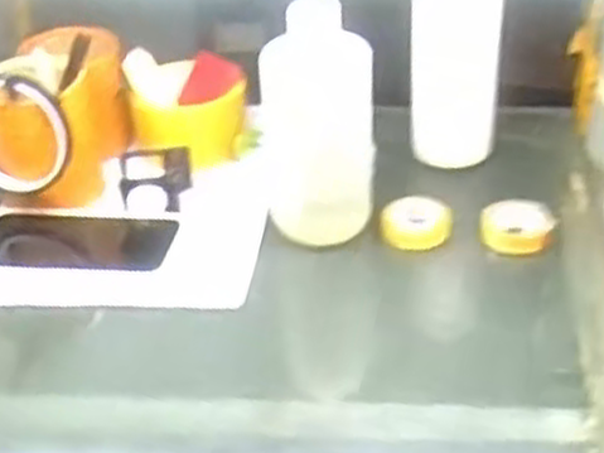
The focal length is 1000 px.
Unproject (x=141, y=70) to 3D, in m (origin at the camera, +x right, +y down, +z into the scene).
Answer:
(-0.132, -0.129, 0.828)

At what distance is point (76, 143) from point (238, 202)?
13.3 centimetres

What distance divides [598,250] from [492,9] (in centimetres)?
19.9

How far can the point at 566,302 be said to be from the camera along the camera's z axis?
0.663 meters

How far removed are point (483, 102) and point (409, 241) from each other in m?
0.148

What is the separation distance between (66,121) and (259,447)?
294 mm

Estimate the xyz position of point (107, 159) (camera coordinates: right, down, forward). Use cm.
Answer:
(-15.8, -5.4, 81.3)

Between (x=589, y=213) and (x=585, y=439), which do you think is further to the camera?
(x=589, y=213)

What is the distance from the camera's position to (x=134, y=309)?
66.1 cm

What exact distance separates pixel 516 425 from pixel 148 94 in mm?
426

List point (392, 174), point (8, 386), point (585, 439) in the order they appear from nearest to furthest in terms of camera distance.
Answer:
1. point (585, 439)
2. point (8, 386)
3. point (392, 174)

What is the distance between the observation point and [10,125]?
0.726m

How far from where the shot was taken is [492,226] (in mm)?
708

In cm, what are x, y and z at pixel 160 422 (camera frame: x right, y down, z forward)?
(-8.4, 11.6, 59.1)

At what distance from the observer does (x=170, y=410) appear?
1.965ft

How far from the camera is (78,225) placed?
0.833 meters

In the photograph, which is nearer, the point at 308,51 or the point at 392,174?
the point at 308,51

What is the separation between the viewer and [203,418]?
1.942 feet

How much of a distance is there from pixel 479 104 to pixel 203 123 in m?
0.222

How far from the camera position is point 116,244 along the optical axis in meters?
0.848

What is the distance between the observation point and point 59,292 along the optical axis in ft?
2.281

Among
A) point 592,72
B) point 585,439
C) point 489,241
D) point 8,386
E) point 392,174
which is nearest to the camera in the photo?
point 585,439

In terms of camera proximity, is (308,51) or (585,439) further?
(308,51)
